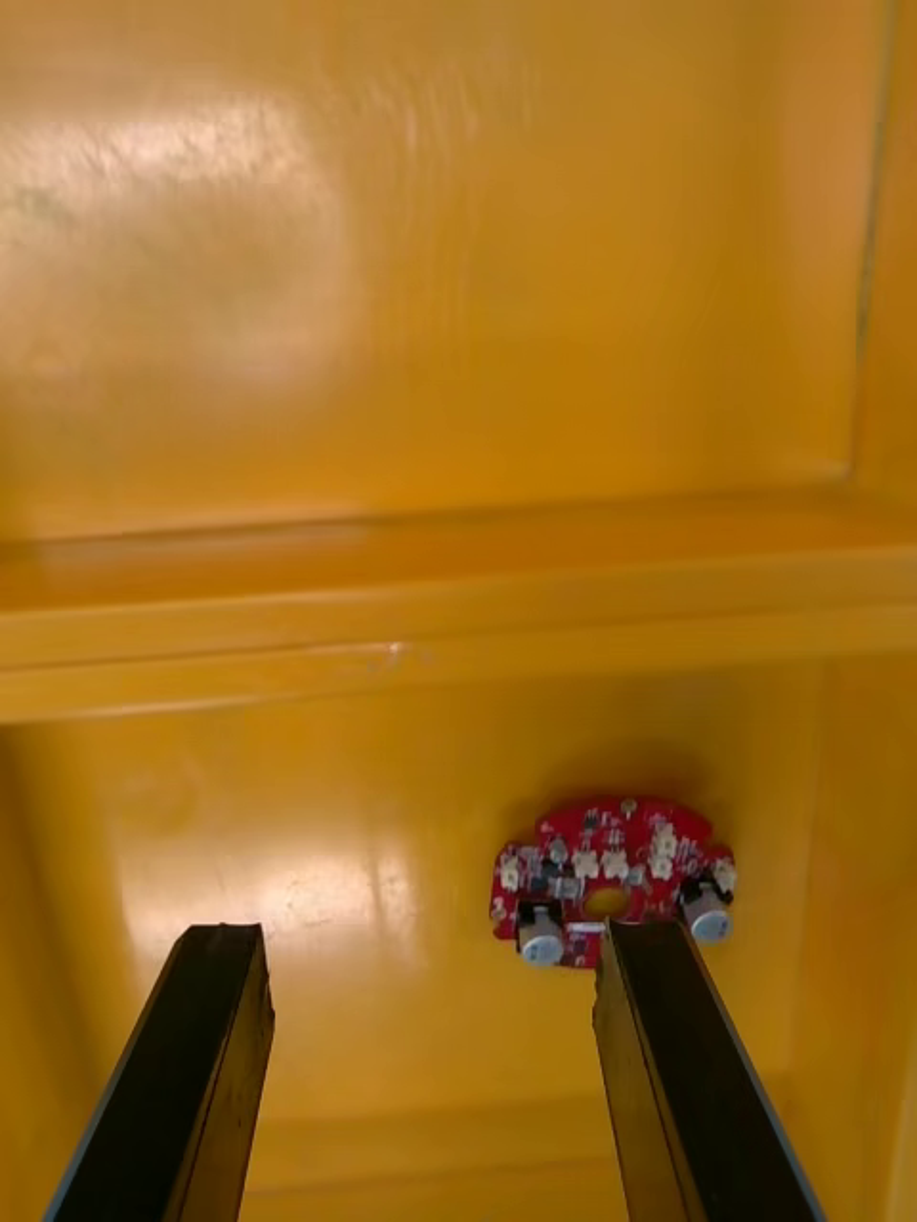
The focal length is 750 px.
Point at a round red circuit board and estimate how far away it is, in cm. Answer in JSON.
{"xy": [648, 850], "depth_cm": 27.6}
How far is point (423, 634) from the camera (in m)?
0.19
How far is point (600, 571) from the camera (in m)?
0.19
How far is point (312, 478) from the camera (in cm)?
24.4
